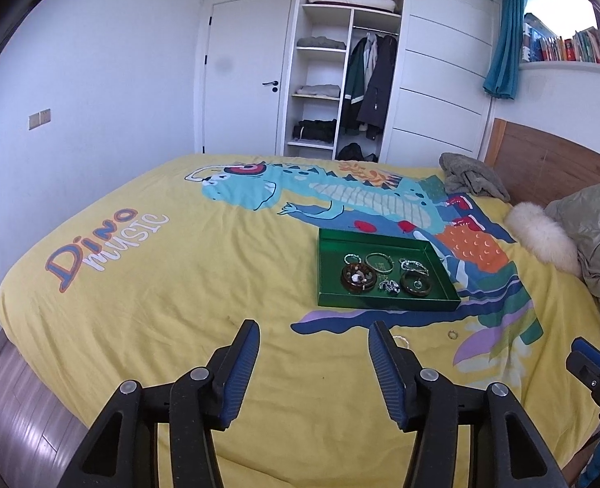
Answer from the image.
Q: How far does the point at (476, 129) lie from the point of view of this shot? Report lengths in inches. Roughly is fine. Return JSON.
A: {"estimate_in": 53}
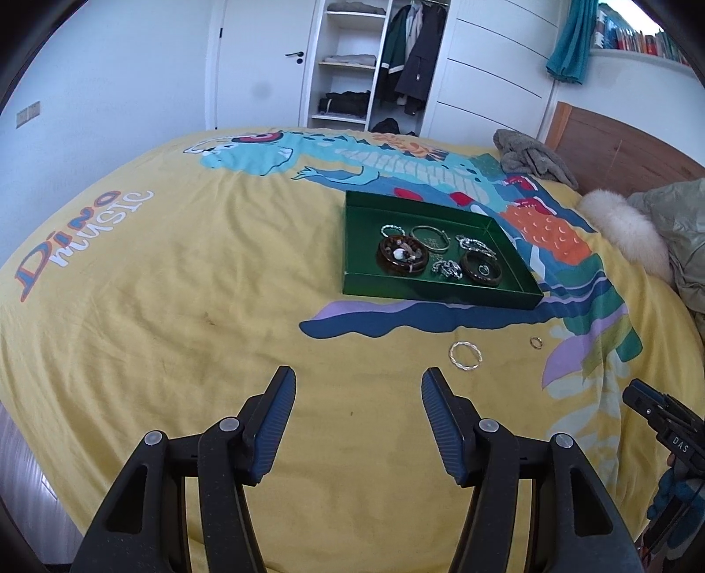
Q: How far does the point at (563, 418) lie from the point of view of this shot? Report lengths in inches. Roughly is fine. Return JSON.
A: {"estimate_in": 9}
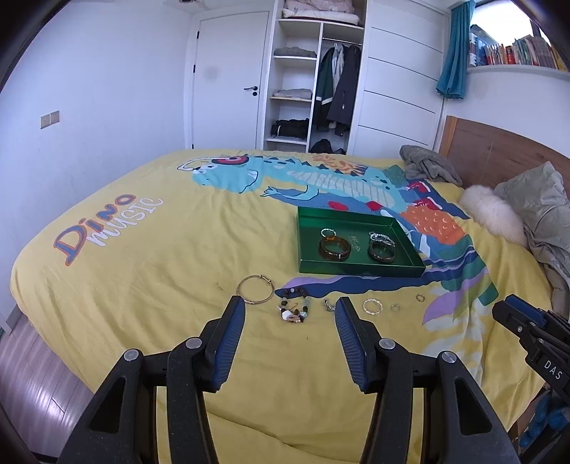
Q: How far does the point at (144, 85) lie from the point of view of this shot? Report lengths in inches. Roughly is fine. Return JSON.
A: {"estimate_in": 52}
